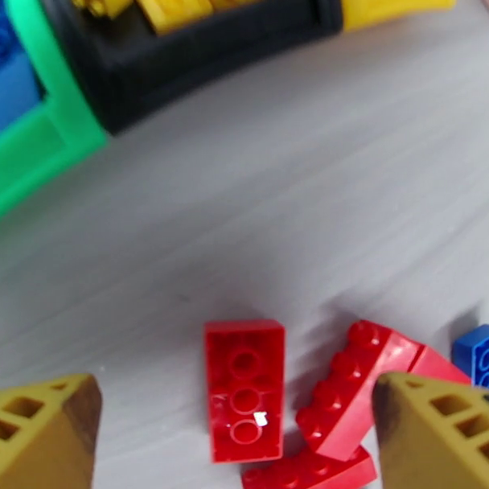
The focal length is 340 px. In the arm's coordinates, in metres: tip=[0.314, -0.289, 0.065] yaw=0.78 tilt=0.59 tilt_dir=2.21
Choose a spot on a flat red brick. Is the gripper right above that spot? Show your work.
Flat red brick: at (245, 388)
Going straight down, the gripper lands at: (226, 365)
Error right in the image ≈ 0.007 m
Error up in the image ≈ -0.010 m
Image right, in the arm's axes = (cos(yaw), sin(yaw)) = (cos(0.78), sin(0.78)) = (0.711, 0.703)
Image up, in the arm's axes = (-sin(yaw), cos(yaw)) = (-0.703, 0.711)
Move = error right · image right + error up · image up = 0.007 · (0.711, 0.703) + (-0.010) · (-0.703, 0.711) = (0.012, -0.002) m
Target = tip + move = (0.314, -0.289) + (0.012, -0.002) = (0.326, -0.291) m
Distance to move = √(0.012² + (-0.002)²) = 0.012 m
Lined up (within 0.02 m)? 0.012 < 0.02, so yes
